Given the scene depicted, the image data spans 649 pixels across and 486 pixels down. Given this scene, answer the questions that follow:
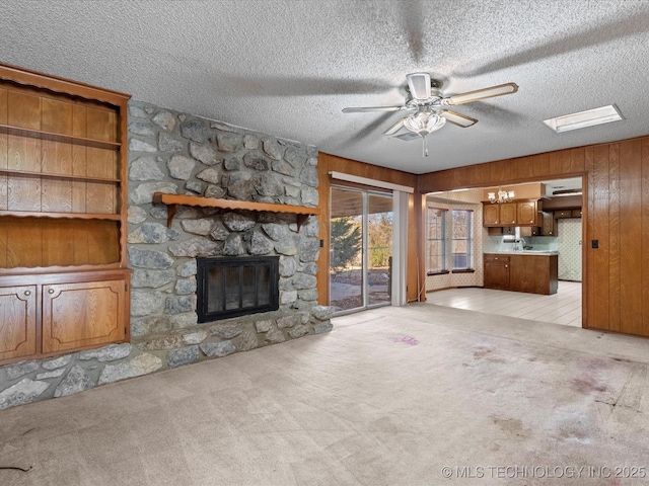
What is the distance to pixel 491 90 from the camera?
7.37 feet

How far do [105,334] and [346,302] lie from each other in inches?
131

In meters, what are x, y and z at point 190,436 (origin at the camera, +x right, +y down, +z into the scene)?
(-0.78, 1.13, 2.01)

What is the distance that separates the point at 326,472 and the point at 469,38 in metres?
2.56

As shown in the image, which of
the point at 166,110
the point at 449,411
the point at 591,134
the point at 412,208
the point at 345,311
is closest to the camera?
the point at 449,411

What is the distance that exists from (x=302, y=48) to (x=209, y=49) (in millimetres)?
603

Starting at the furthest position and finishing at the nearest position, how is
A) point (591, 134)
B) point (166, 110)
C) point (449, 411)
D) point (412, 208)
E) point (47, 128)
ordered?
point (412, 208)
point (591, 134)
point (166, 110)
point (47, 128)
point (449, 411)

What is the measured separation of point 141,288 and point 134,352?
1.79 feet

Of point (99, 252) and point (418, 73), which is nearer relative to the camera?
point (418, 73)

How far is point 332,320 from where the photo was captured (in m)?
4.94

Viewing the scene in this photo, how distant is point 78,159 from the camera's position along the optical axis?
2891 mm

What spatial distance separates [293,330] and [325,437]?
208 cm

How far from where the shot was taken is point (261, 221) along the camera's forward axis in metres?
3.90

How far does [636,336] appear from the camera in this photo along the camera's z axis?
13.5 feet

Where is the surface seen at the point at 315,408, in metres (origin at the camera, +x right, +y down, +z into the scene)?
(-0.06, 1.13, 2.35)

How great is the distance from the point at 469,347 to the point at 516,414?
1.46m

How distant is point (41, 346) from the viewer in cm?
257

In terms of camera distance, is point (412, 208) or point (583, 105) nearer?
point (583, 105)

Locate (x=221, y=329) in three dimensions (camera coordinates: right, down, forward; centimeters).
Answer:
(-102, 86, 343)

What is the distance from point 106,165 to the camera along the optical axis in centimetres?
302

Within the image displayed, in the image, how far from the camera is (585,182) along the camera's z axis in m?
4.45

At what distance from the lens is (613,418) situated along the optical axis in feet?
7.28

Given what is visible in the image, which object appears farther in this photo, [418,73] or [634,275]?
[634,275]
